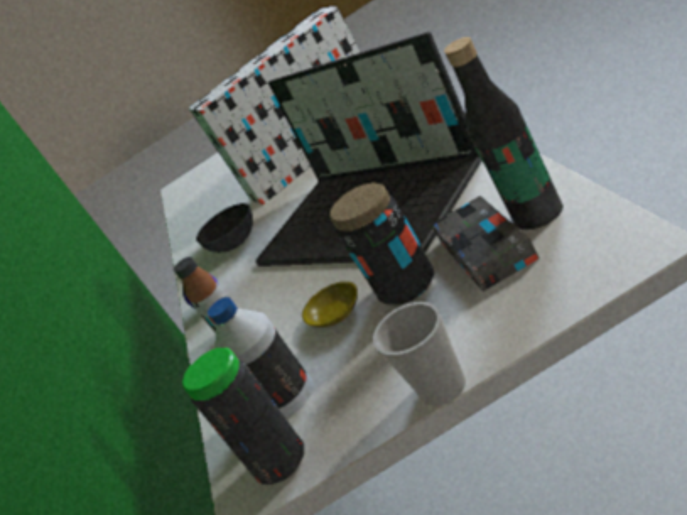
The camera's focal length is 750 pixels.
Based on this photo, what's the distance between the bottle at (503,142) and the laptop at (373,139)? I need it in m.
That's roughly 0.341 m.
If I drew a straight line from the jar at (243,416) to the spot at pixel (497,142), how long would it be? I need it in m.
Approximately 0.394 m.
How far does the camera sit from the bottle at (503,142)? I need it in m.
0.827 m, roughly.
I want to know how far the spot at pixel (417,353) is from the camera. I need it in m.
The camera is 0.695 m from the spot at pixel (417,353).
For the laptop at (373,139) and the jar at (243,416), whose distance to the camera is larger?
The laptop is farther.
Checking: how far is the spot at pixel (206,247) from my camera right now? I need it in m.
1.216 m.
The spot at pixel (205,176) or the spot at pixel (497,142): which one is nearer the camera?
The spot at pixel (497,142), I think.
